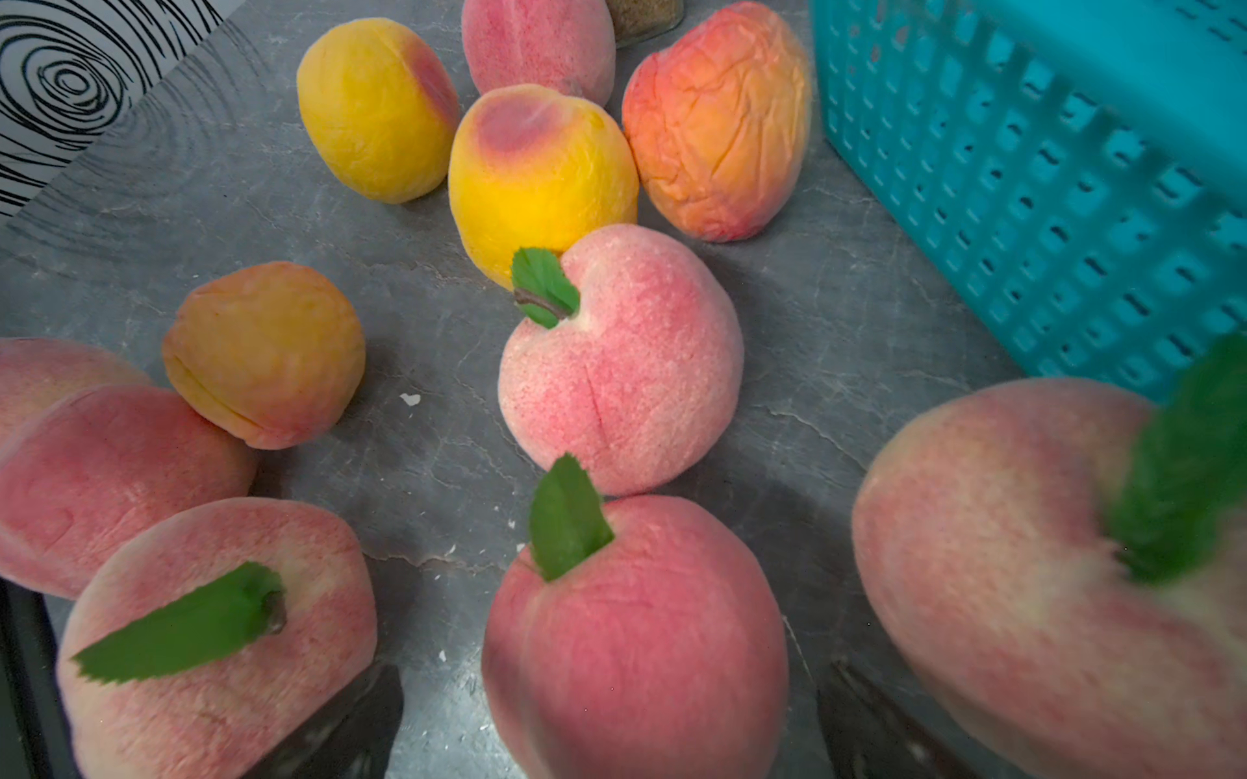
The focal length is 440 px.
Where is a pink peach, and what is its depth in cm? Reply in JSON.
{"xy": [197, 723], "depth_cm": 10.8}
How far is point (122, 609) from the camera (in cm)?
11.2
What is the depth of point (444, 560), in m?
0.175
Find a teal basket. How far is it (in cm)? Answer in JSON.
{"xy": [1041, 128], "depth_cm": 9.5}
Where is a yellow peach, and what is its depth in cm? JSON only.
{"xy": [378, 98], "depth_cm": 20.1}
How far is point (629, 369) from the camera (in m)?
0.112
